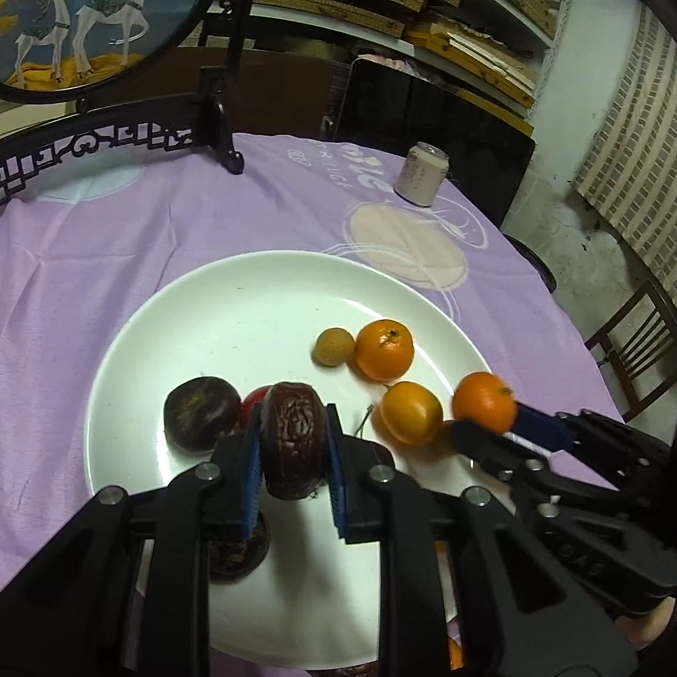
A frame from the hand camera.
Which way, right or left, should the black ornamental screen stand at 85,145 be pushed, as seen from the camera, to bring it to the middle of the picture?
right
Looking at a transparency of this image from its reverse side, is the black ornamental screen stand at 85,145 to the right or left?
right
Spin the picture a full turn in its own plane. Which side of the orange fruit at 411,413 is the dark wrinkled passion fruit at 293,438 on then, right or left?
left
